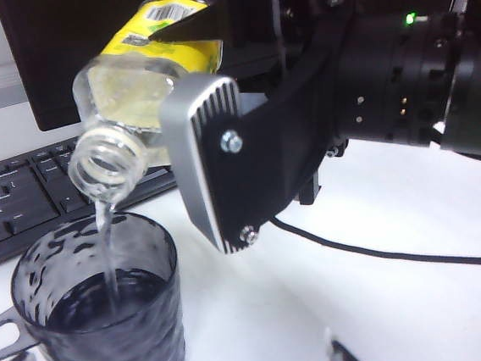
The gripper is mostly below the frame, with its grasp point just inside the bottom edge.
- the cup near <108, 339> left-right offset from the jaws (millimeters; use signs: + is right): -37
- end effector to the cup near <108, 339> axial (millimeters): 50
